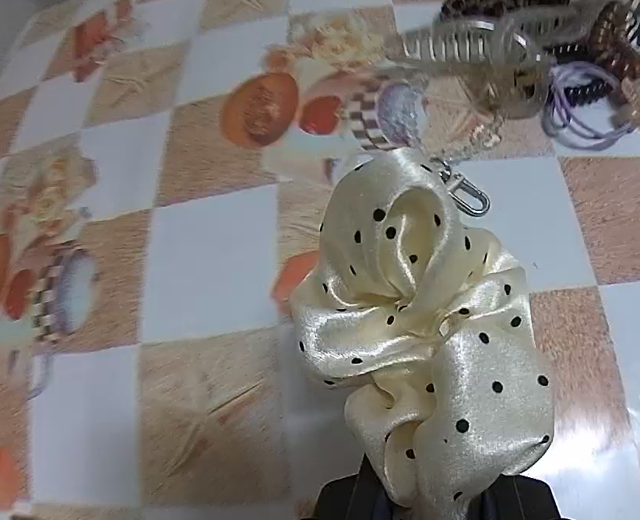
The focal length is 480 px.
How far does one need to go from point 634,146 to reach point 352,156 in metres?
0.138

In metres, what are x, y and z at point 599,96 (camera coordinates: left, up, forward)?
(-0.137, 0.090, 0.207)

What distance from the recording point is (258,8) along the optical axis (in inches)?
11.09

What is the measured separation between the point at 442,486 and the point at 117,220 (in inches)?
7.58

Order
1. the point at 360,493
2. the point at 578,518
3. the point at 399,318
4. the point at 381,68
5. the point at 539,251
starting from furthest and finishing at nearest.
the point at 381,68 → the point at 539,251 → the point at 578,518 → the point at 399,318 → the point at 360,493

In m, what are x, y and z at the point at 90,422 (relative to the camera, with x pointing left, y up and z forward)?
(0.100, -0.063, 0.178)

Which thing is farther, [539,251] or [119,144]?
[119,144]

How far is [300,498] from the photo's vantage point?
153mm

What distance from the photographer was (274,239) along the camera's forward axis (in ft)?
0.655

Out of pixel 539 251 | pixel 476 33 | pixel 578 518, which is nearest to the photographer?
pixel 578 518

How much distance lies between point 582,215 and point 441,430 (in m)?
0.136

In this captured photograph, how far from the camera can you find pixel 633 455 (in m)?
0.136

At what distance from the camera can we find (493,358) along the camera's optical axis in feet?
0.323

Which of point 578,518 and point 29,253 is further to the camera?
point 29,253

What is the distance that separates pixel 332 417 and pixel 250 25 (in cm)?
23.5

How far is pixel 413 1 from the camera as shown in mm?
265

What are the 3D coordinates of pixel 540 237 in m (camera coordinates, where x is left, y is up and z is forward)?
(-0.089, 0.010, 0.181)

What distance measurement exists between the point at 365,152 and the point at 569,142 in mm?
96

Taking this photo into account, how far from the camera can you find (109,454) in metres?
0.171

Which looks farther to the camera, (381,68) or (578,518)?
(381,68)

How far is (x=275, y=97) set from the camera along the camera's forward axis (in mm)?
238

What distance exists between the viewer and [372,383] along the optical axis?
0.112 meters

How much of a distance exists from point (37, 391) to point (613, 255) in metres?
0.260
